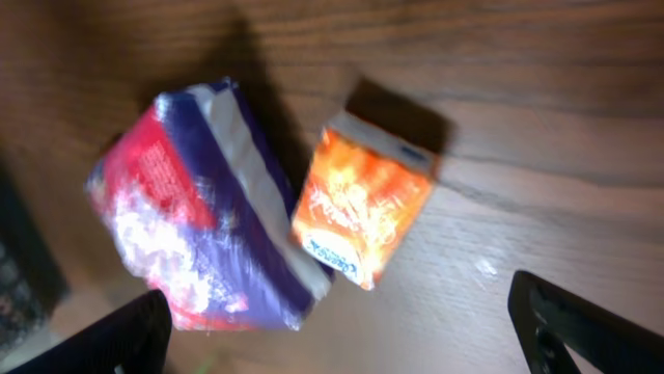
What would a ruler say the orange packet near (x=369, y=183) is, lengthwise? [cm] about 6.9 cm
I'm curious how wide the orange packet near (x=369, y=183) is. [cm] about 4.8 cm
From where this photo was taken, how far away is the orange packet near (x=369, y=183)? [cm] about 13.5 cm
